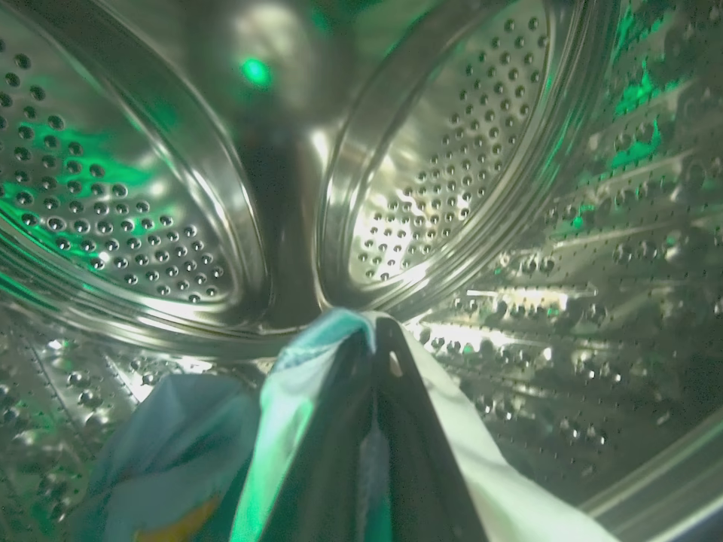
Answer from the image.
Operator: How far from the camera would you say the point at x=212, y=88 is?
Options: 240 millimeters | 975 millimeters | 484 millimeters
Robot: 240 millimeters
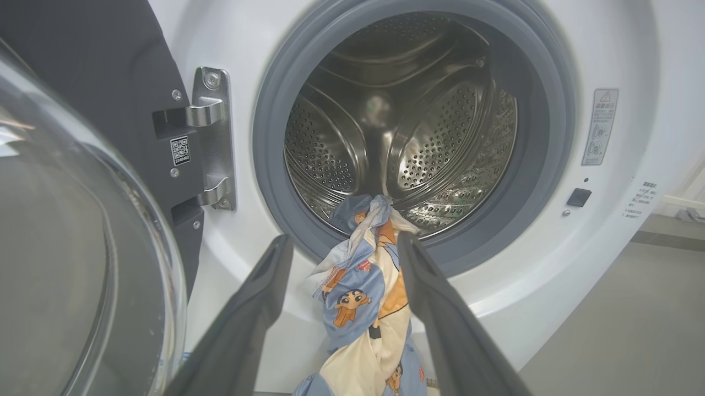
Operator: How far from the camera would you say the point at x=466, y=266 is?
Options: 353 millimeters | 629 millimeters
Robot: 353 millimeters
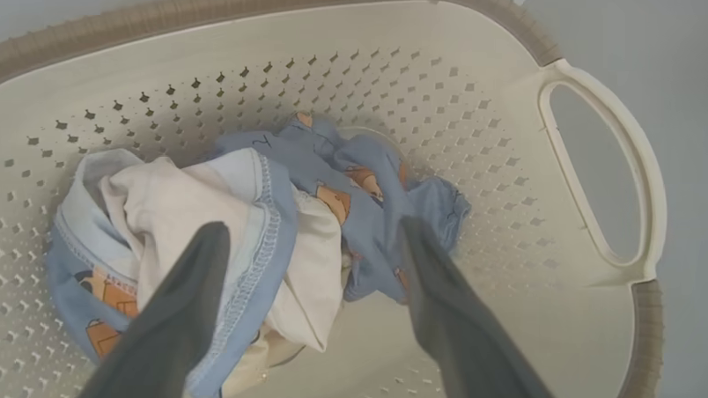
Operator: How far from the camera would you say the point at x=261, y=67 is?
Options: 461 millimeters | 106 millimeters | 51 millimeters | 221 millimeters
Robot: 221 millimeters
